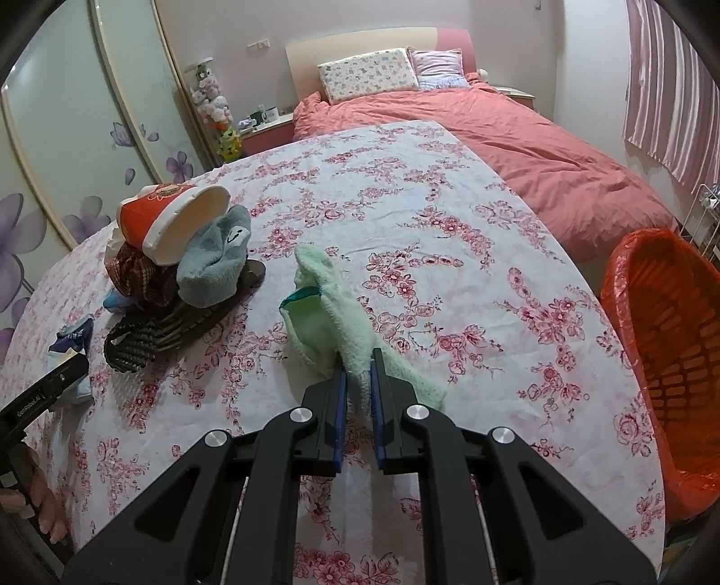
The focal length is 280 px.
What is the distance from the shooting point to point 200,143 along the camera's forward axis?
1802 millimetres

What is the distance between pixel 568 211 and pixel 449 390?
707 millimetres

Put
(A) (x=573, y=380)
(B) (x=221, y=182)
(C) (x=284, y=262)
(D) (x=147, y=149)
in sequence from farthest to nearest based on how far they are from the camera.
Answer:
(D) (x=147, y=149) → (B) (x=221, y=182) → (C) (x=284, y=262) → (A) (x=573, y=380)

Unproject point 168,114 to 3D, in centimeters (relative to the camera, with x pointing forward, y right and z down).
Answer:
(133.4, -137.8, -128.9)

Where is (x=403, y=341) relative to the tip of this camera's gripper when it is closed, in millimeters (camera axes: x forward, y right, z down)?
(10, 21, -12)

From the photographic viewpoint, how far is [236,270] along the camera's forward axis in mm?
151

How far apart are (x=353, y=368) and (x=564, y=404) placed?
0.104 metres

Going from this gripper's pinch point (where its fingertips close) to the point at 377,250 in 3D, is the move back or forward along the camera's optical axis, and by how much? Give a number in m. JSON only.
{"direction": "forward", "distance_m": 0.057}

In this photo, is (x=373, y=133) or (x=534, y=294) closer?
(x=534, y=294)

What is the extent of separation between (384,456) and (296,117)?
6.341 ft

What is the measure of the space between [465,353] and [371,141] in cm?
30.2

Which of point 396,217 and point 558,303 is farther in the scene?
point 396,217

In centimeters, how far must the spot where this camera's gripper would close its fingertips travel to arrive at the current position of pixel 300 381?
3.3

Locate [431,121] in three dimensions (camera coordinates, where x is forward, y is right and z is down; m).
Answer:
(0.360, 0.110, -0.263)

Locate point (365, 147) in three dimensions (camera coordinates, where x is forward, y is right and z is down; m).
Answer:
(0.313, 0.006, -0.180)

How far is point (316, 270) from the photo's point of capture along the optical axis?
130 millimetres

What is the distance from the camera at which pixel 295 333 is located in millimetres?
128

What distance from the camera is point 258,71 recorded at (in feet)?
5.048

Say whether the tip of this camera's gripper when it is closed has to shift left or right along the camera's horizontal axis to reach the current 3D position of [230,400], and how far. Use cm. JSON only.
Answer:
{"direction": "left", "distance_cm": 7.2}

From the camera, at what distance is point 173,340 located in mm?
158

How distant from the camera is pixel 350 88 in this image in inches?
61.12

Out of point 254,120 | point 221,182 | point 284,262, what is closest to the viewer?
point 284,262

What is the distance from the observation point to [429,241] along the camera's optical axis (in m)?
0.184

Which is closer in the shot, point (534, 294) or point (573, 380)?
point (573, 380)

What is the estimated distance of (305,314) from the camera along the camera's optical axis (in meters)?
0.127

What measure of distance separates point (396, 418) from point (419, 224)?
153mm

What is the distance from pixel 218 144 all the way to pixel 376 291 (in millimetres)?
2369
